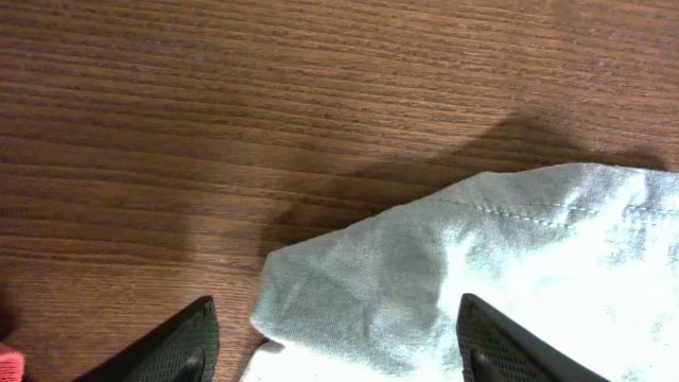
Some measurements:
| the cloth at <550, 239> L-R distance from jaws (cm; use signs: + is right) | 7 |
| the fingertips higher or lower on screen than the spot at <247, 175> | lower |
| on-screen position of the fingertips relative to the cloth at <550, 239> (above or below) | below |
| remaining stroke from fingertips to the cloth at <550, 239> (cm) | 3 |
